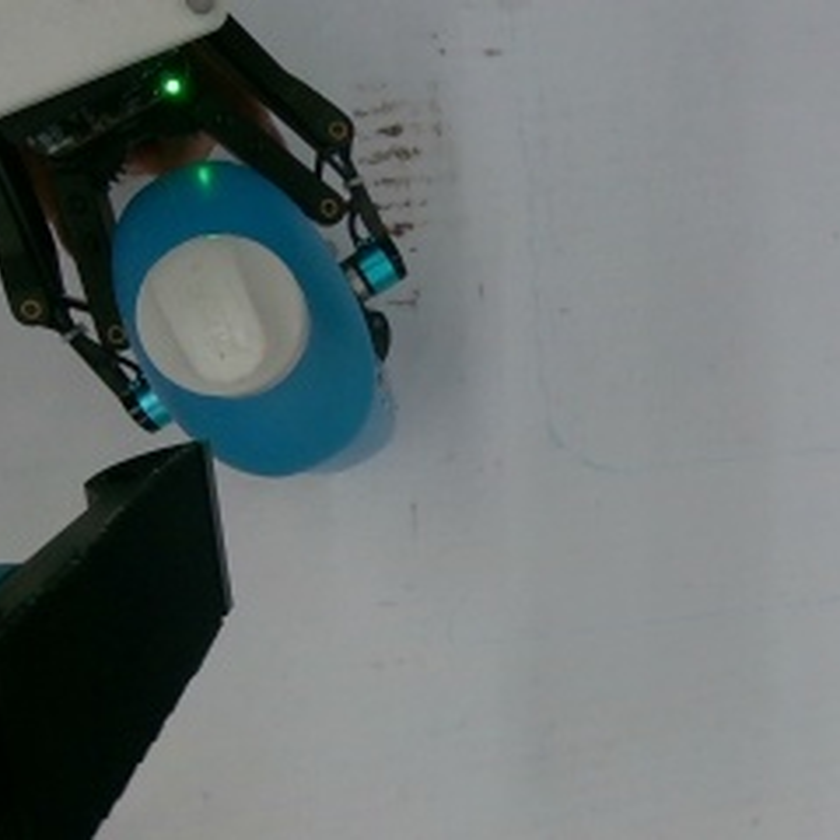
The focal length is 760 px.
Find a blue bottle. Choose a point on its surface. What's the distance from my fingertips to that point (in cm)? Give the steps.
Where the fingertips would meet: pixel (555, 477), depth ≈ 11.2 cm
Blue bottle: pixel (243, 313), depth ≈ 14.6 cm
Ahead = object depth - fingertip depth = 14.6 - 11.2 = 3.4 cm
Right of the fingertips ≈ -5.7 cm
Down from the fingertips ≈ -2.9 cm
Straight-line distance = √(ahead² + right² + down²) = √(3.4² + (-5.7)² + (-2.9)²) = 7.2 cm
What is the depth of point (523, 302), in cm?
35.0
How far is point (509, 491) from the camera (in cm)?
34.5
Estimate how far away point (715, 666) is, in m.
0.35
